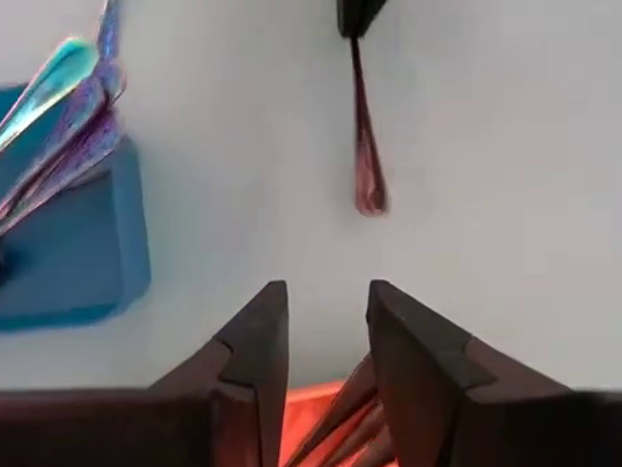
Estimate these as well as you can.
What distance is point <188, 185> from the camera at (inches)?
11 inches
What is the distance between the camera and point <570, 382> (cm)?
28 centimetres
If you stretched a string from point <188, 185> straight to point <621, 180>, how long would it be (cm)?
28 centimetres
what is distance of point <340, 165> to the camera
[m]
0.28 metres
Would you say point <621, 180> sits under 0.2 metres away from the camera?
no
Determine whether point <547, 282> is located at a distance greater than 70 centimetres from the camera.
no
